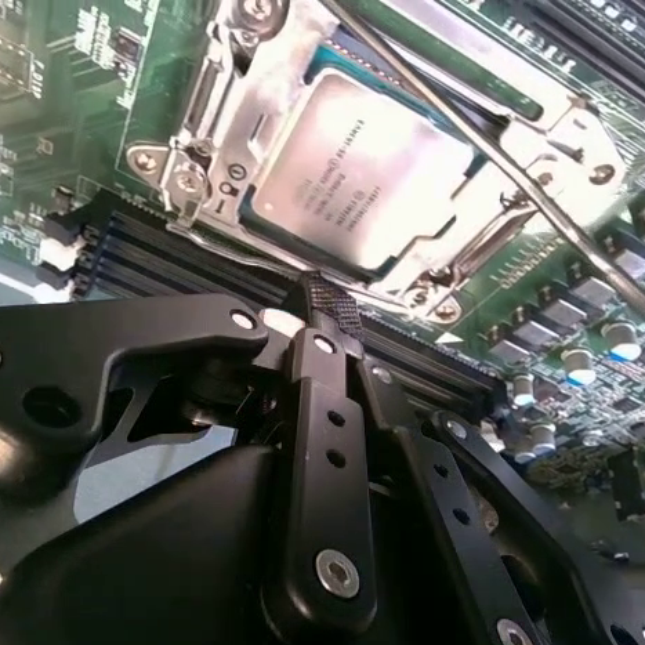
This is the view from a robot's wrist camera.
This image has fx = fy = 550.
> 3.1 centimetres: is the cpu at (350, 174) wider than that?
Yes
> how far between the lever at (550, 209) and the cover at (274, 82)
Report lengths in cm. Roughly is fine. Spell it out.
Seven centimetres
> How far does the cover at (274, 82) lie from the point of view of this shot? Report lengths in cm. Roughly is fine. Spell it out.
Eleven centimetres
